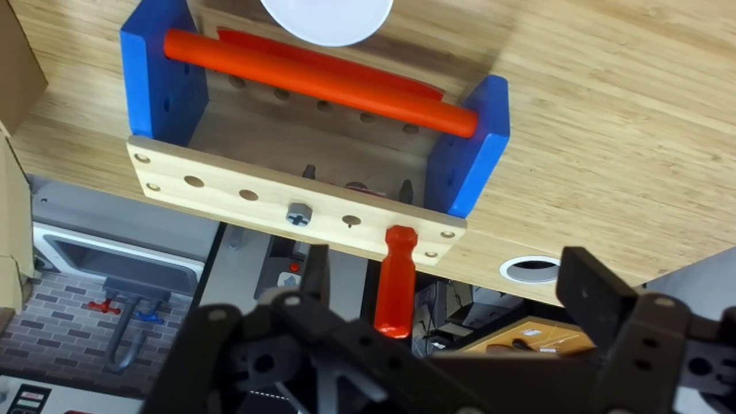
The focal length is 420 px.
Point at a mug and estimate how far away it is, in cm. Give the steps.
Pixel: (331, 18)
Edges: (277, 23), (383, 23)
Size in pixels = 383 - 277 = 106 px
True size ≈ 6.1 cm
Distance = focal length * true size / size in pixels = 420 * 6.1 / 106 = 24.2 cm
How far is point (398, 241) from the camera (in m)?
0.319
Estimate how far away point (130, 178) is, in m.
0.578
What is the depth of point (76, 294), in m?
0.950
